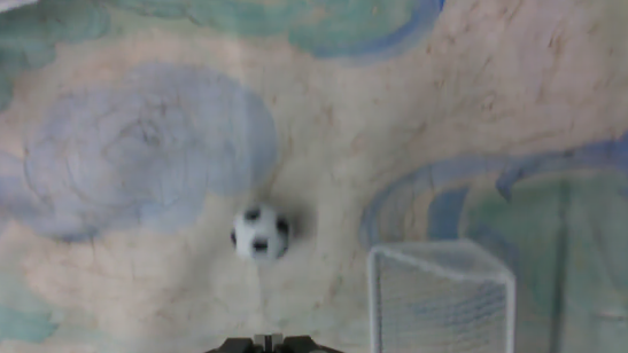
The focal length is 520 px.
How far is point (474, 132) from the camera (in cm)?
29.7
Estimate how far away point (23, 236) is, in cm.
31.3
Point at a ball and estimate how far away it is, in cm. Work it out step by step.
Location: (263, 228)
Edge pixels: (231, 232), (291, 232)
Apparent size = 291 - 231 = 60 px
Actual size ≈ 3.6 cm
Depth = focal length · actual size / apparent size = 520 · 3.6 / 60 = 31.2 cm
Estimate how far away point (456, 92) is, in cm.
29.4
